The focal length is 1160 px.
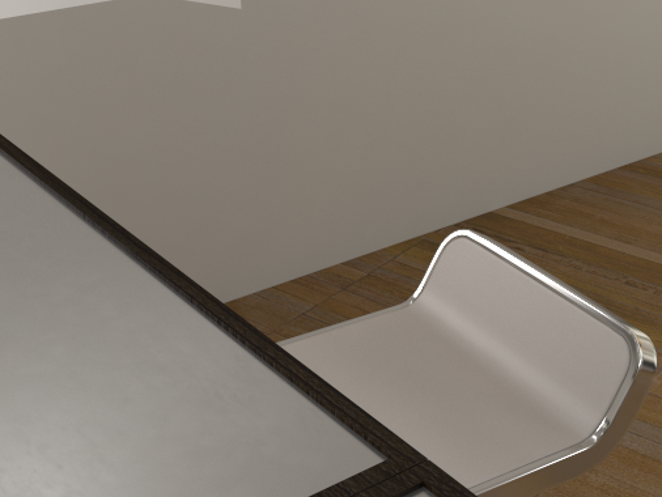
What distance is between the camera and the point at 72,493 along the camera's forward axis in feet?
2.28

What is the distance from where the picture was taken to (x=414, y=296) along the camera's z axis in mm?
1681

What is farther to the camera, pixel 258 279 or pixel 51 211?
pixel 258 279

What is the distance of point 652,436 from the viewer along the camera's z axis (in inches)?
104

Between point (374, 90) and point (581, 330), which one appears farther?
point (374, 90)

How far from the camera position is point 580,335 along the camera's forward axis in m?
1.44

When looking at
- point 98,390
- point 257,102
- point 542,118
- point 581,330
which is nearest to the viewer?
point 98,390

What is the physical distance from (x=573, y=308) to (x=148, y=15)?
1587mm

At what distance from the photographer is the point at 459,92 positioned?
3.43m

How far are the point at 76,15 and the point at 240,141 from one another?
0.58 m

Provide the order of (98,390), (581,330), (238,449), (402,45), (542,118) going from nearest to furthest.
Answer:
1. (238,449)
2. (98,390)
3. (581,330)
4. (402,45)
5. (542,118)

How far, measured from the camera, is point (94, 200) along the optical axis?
111 inches

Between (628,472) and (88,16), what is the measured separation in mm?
1571

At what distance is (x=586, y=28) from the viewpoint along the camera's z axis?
3.66 metres

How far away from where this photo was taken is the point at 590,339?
1.43 m

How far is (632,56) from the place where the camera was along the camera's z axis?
152 inches

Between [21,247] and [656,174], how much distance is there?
330cm

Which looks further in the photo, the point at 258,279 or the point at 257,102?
the point at 258,279

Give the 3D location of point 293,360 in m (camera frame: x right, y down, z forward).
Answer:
(-0.03, 0.08, 0.81)

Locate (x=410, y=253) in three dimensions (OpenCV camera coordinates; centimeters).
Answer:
(24, 1, 345)

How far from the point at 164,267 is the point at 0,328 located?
0.14 m

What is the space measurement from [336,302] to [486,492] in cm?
189

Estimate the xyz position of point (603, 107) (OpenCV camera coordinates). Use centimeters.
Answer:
(91, -47, 386)
